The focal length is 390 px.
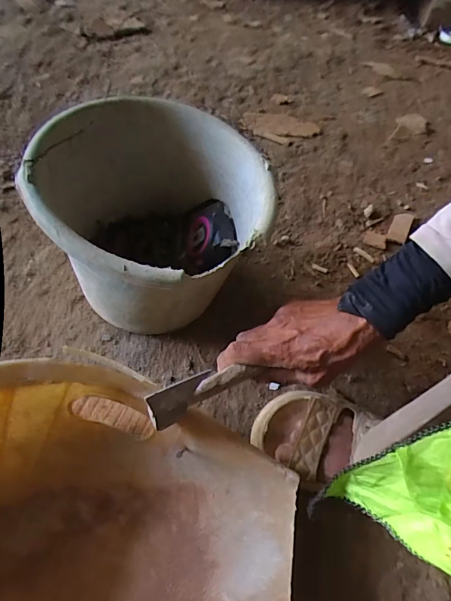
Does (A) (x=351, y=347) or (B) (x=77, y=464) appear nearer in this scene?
(A) (x=351, y=347)

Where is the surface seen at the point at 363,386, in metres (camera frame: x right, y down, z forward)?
(0.190, 0.118, 0.542)

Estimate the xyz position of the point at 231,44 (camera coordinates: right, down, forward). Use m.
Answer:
(0.015, -0.672, 1.036)

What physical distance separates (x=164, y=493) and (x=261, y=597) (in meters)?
0.126

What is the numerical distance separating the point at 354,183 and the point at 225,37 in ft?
1.975

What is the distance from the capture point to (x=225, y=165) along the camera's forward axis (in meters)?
0.525

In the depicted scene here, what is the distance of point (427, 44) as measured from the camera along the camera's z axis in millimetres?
1231

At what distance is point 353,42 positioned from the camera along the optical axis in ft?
3.797

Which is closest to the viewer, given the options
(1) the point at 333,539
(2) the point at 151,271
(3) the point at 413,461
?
(3) the point at 413,461

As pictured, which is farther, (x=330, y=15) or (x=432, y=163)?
(x=330, y=15)

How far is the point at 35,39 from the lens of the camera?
3.134ft

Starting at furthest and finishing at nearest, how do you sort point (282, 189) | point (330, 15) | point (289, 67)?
point (330, 15) → point (289, 67) → point (282, 189)

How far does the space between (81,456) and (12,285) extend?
0.904ft

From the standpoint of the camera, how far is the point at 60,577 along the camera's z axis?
14.44 inches

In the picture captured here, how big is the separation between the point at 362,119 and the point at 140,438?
85.6 centimetres

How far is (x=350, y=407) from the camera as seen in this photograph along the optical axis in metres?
0.468

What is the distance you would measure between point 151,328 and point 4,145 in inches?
18.99

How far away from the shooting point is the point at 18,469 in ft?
1.298

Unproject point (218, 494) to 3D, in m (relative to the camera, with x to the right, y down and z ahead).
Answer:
(-0.007, 0.197, 0.398)

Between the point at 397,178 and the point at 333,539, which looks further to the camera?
the point at 397,178

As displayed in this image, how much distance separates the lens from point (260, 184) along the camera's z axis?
0.460 m

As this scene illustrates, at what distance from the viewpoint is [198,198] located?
1.852 feet

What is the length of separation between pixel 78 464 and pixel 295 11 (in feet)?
4.782
